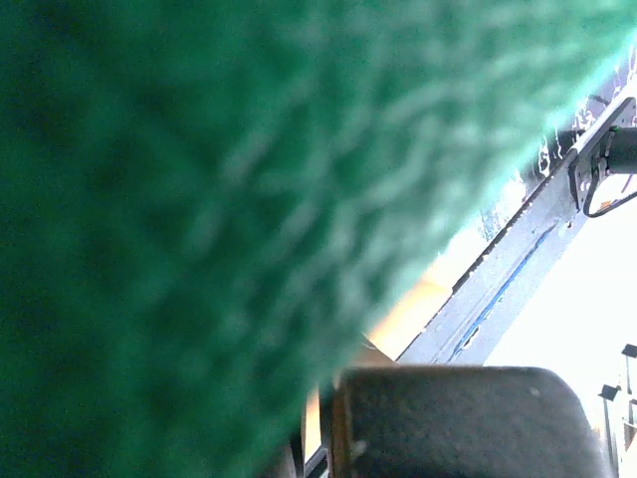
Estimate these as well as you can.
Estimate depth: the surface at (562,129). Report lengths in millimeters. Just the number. 475
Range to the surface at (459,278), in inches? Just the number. 15.9
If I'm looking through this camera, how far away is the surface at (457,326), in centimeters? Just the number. 41.3
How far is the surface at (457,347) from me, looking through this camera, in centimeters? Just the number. 41.7
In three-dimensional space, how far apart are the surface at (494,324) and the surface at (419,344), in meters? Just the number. 0.129
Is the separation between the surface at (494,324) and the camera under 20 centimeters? no
